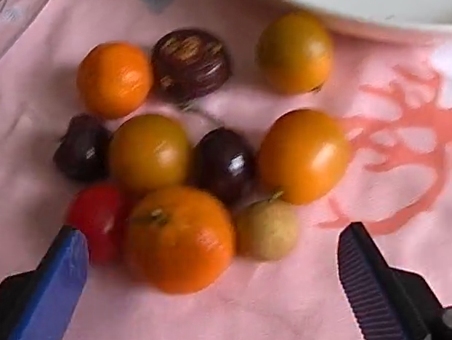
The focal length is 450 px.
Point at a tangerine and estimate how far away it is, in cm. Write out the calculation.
Pixel: (180, 239)
Edge pixels: (121, 239), (235, 239)
Apparent size = 235 - 121 = 114 px
Real size ≈ 4.1 cm
Distance = focal length · real size / apparent size = 450 · 4.1 / 114 = 16.2 cm
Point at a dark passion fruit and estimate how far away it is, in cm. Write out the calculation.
Pixel: (191, 65)
Edge pixels: (153, 70), (232, 63)
Apparent size = √((232 - 153)² + (70 - 63)²) = 79 px
Real size ≈ 3.9 cm
Distance = focal length · real size / apparent size = 450 · 3.9 / 79 = 22.2 cm
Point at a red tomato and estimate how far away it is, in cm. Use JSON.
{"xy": [99, 220], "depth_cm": 16.6}
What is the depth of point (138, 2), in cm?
27.4
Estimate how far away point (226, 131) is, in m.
0.182
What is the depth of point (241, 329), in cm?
15.7
